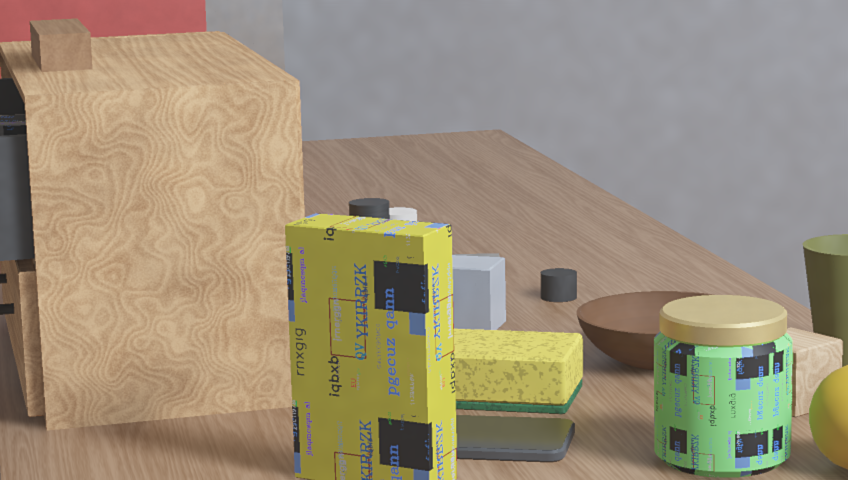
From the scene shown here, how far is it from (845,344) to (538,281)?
0.373 metres

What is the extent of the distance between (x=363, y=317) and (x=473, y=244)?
28.66 inches

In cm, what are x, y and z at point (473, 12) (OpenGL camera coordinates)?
(11.9, 54.6, -492.5)

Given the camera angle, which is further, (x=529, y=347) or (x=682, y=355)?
(x=529, y=347)

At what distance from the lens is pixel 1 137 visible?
1.386 metres

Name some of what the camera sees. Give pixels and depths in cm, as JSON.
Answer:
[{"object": "jar", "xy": [723, 386], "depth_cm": 126.9}, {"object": "block", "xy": [60, 45], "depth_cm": 150.3}]

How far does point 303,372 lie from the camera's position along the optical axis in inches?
50.73

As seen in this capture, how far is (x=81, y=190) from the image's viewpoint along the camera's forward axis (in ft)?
4.576

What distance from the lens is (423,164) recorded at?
2426mm

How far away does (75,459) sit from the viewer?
135.6 cm

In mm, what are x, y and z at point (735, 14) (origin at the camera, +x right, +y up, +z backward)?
(722, 523, -4756)

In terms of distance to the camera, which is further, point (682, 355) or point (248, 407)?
point (248, 407)

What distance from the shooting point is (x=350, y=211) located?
1507 mm

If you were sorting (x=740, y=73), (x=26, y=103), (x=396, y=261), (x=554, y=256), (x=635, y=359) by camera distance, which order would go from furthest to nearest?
(x=740, y=73)
(x=554, y=256)
(x=635, y=359)
(x=26, y=103)
(x=396, y=261)

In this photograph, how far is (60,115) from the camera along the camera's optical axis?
1.381 m

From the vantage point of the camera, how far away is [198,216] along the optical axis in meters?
1.418

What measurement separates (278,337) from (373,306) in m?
0.209

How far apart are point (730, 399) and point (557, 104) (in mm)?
3673
